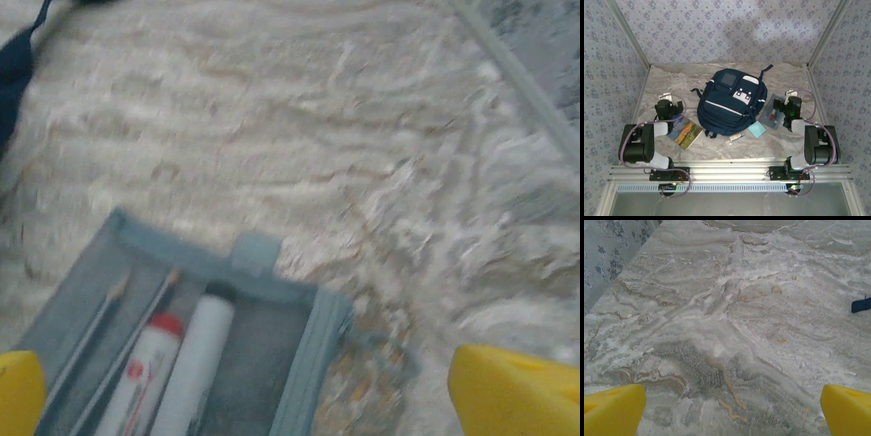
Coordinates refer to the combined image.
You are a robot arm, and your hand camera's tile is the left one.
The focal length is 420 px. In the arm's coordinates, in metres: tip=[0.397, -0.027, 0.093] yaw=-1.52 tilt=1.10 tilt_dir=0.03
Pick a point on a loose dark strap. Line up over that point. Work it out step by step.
Loose dark strap: at (6, 75)
Spot straight below the gripper: (240, 428)
Gap right in the picture: about -0.147 m
Gap up in the picture: about 0.196 m
Picture right, in the arm's axes = (cos(yaw), sin(yaw)) = (cos(-1.52), sin(-1.52)) = (0.051, -0.999)
Picture up, in the arm's axes = (-sin(yaw), cos(yaw)) = (0.999, 0.051)
Move = gap right * picture right + gap up * picture up = -0.147 * (0.051, -0.999) + 0.196 * (0.999, 0.051) = (0.188, 0.157) m
Target = tip + move = (0.397, -0.027) + (0.188, 0.157) = (0.585, 0.130) m
Distance to move = sqrt(0.188^2 + 0.157^2) = 0.245 m
Already lined up (within 0.02 m)? 0.245 >= 0.02, so no
